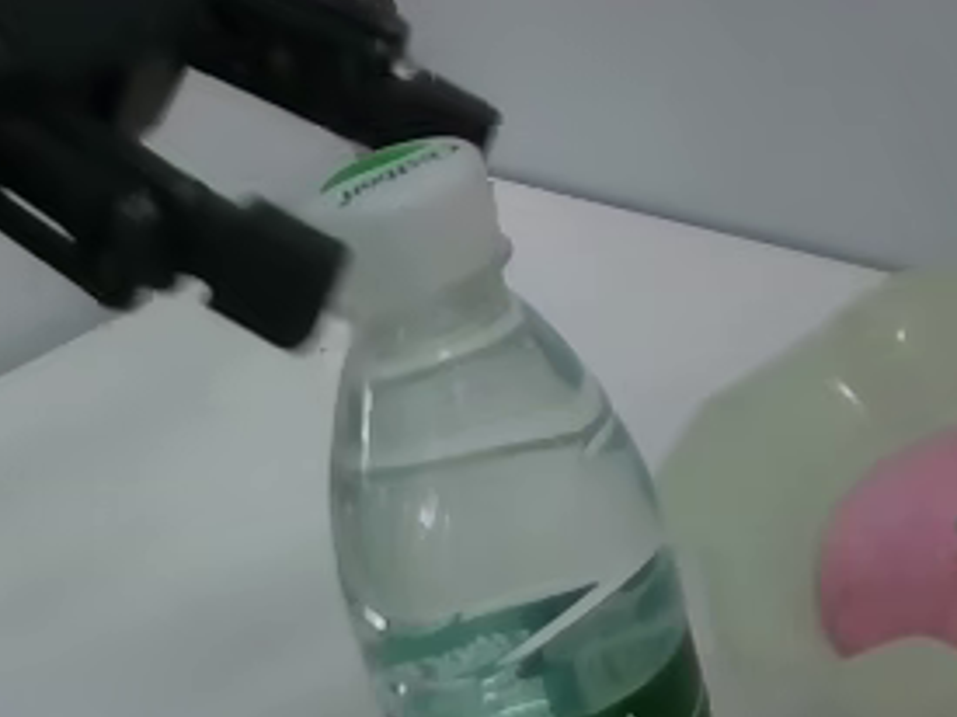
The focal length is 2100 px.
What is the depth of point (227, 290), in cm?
35.7
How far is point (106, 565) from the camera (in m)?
0.703
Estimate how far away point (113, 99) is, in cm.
38.4
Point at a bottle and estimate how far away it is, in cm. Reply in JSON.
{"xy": [499, 537], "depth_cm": 36.8}
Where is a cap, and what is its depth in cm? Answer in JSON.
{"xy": [405, 207], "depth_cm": 34.7}
